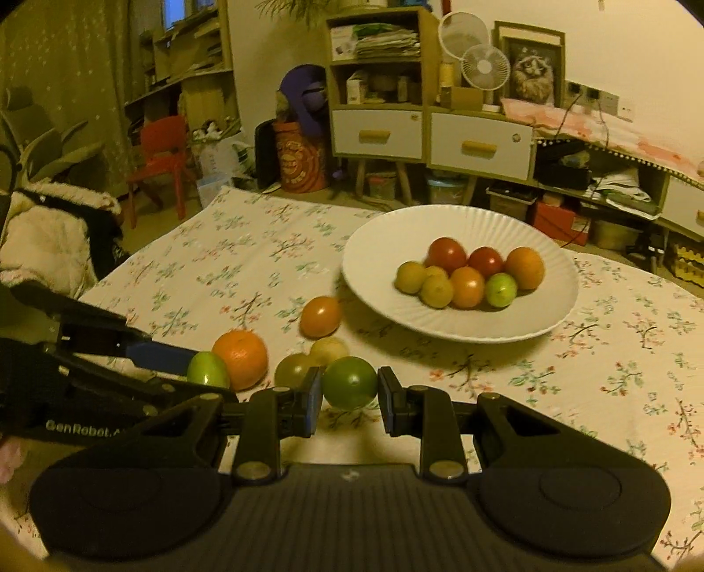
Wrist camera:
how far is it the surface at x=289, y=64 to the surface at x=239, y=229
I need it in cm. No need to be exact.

~141 cm.

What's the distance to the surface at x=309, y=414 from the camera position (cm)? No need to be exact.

~10 cm.

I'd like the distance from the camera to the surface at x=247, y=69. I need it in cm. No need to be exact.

~142 cm.

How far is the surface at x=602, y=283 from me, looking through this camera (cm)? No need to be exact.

~27 cm.

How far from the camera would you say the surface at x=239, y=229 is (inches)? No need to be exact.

~17 in.

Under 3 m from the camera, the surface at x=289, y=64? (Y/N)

Y.

